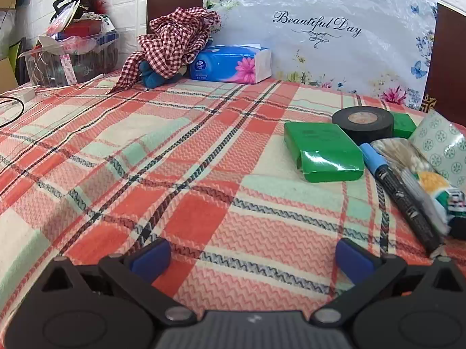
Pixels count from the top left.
Looking at the green box, how wide is it?

I'd say 64 millimetres.

Which is nearer to us in this shot, the blue-capped marker or the tissue pack?

The blue-capped marker is closest.

Give me the direct distance from the blue-capped marker at (402, 193) to the checked cloth at (175, 41).

It comes to 393 millimetres.

How far does the camera sit from the black tape roll?

Around 255 millimetres.

I'd like the distance from the camera to the checked cloth.

360 millimetres or so.

